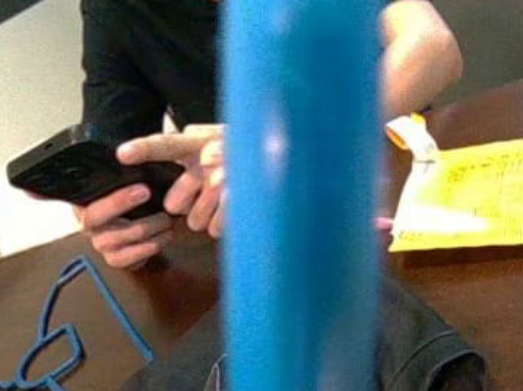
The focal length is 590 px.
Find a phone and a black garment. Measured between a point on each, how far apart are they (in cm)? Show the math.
Phone: at (75, 169), depth ~ 41.2 cm
Black garment: at (151, 28), depth ~ 77.8 cm
Difference across the image ~ 25.4 cm
Depth difference = 77.8 - 41.2 = 36.6 cm
Straight-line distance = sqrt(difference across the image**2 + depth difference**2) = sqrt(25.4**2 + 36.6**2) = 44.6 cm
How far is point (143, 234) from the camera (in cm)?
49.0
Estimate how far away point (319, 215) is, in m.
0.048
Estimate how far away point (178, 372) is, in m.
0.353
